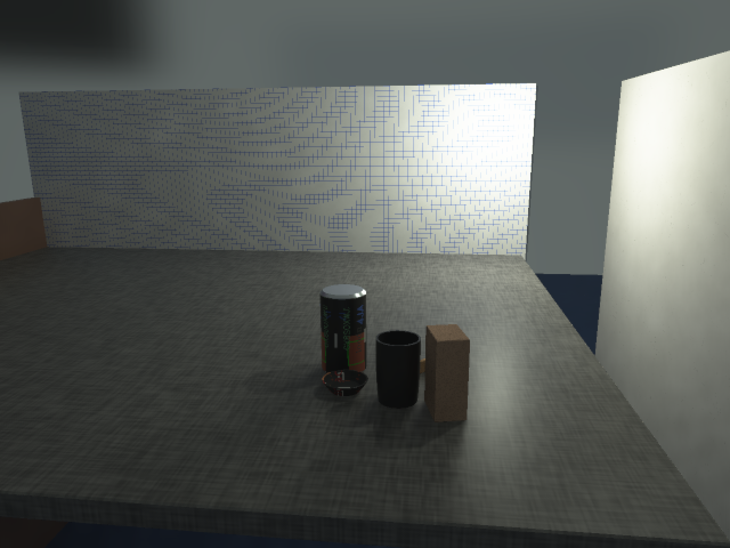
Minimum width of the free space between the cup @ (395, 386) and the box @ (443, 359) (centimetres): 0.6
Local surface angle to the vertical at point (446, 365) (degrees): 0
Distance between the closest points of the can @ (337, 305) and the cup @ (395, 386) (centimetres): 6.1
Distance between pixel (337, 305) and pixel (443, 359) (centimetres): 18.4
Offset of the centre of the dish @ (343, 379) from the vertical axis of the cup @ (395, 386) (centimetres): 7.6
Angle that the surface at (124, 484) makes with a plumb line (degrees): 90
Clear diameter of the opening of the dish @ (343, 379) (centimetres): 5.8
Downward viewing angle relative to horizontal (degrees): 14
